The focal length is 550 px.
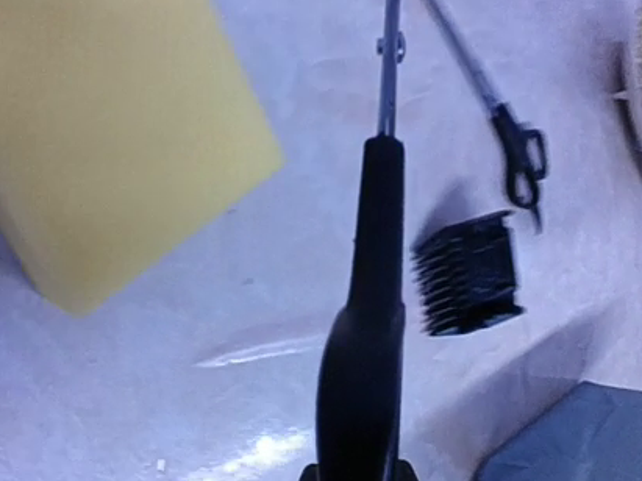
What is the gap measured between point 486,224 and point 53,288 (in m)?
0.183

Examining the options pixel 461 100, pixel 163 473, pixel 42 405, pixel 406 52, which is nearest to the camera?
pixel 42 405

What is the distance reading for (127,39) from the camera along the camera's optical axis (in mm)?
114

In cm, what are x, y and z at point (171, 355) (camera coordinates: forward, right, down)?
(15.7, -4.4, 3.4)

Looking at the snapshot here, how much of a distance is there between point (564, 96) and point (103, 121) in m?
0.332

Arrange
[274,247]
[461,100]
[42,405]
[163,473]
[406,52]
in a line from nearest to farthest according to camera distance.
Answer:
1. [42,405]
2. [163,473]
3. [274,247]
4. [406,52]
5. [461,100]

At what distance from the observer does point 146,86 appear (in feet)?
0.388

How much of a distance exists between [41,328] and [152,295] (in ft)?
0.112

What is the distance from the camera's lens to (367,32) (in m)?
0.213

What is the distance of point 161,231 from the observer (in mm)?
122

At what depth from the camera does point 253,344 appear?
0.177 m

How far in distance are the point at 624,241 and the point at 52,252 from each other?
46.7 centimetres

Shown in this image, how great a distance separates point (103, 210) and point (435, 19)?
19.3cm

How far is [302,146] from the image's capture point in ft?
0.626

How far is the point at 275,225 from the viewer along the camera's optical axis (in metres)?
0.183

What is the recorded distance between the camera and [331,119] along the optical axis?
200mm

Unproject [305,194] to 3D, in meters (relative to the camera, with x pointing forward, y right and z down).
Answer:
(0.192, -0.005, -0.016)

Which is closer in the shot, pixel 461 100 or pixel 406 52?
pixel 406 52

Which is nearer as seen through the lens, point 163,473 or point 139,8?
point 139,8

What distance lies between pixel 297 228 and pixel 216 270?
35mm

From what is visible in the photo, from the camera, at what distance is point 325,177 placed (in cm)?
19.8

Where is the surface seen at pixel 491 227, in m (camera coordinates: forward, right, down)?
(0.244, 0.078, -0.006)

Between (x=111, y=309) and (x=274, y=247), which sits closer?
(x=111, y=309)
